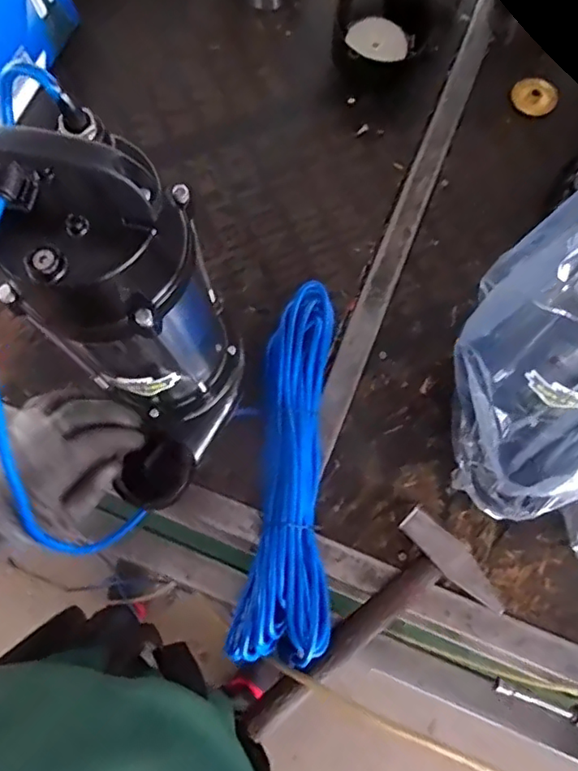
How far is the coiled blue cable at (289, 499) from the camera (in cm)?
61.7
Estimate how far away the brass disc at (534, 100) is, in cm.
77.3
